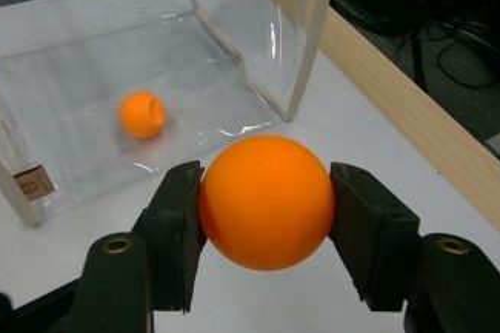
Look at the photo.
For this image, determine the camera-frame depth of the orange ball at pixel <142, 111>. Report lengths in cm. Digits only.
27.9

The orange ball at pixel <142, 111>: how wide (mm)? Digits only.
38

